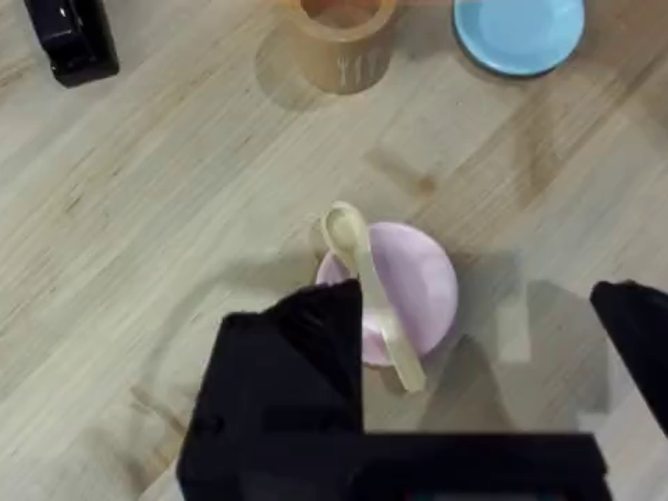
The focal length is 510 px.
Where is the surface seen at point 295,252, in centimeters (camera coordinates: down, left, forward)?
(0.1, 2.2, 29.6)

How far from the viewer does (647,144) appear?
0.988 feet

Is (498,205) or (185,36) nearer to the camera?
(498,205)

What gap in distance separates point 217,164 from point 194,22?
9.3 centimetres

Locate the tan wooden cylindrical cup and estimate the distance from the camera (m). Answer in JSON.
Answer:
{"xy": [338, 34], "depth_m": 0.256}

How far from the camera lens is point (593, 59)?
0.31 metres

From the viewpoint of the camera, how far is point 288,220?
0.983ft

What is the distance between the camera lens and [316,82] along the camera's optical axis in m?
0.31

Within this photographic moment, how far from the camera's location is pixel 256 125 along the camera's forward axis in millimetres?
309

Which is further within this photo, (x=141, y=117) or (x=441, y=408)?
(x=141, y=117)

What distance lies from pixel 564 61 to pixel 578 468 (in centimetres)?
29.2

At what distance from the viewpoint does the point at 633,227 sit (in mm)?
294

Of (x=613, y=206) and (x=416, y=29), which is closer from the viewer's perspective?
(x=613, y=206)

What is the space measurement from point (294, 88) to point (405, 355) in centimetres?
17.3

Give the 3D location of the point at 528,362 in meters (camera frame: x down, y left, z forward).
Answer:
(0.064, -0.111, 0.283)

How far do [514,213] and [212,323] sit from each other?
7.38 inches

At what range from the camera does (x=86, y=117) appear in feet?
1.02

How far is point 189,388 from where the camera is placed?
0.936 ft
